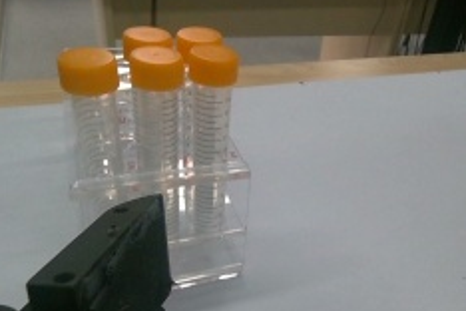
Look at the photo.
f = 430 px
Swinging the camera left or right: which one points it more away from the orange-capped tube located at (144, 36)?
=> Right.
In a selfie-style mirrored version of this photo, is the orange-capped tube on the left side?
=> No.
